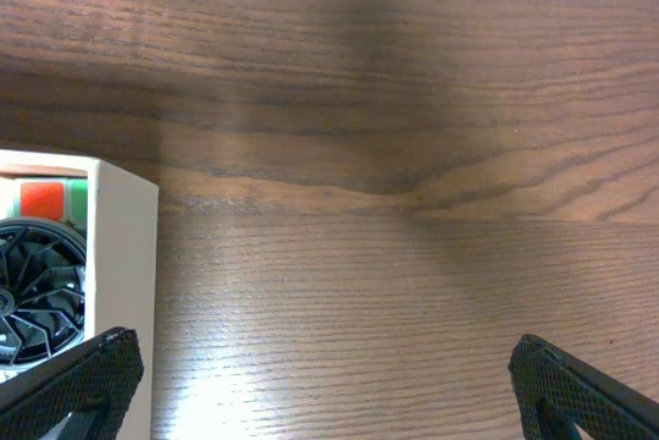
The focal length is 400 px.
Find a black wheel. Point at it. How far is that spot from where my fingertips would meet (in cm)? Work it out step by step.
Where the fingertips would meet: at (320, 364), depth ≈ 9.5 cm
Black wheel: at (11, 273), depth ≈ 13.1 cm
Ahead = object depth - fingertip depth = 13.1 - 9.5 = 3.6 cm
Right of the fingertips ≈ -10.3 cm
Down from the fingertips ≈ -1.7 cm
Total distance = sqrt(ahead^2 + right^2 + down^2) = sqrt(3.6^2 + (-10.3)^2 + (-1.7)^2) = 11.0 cm
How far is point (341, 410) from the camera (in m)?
0.239
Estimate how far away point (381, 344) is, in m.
0.245
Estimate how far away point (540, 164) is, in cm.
27.2
